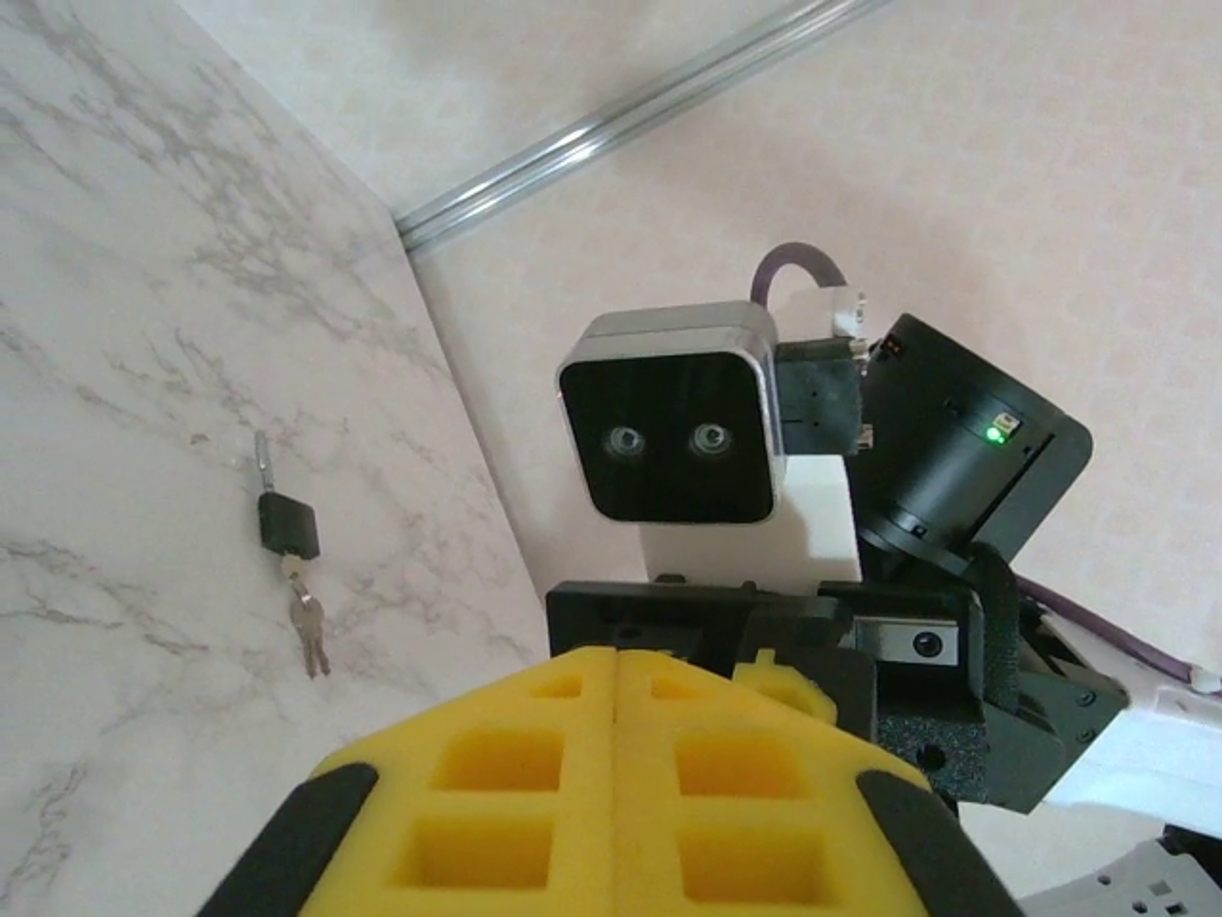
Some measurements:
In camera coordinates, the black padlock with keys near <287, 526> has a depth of 37.2 cm.
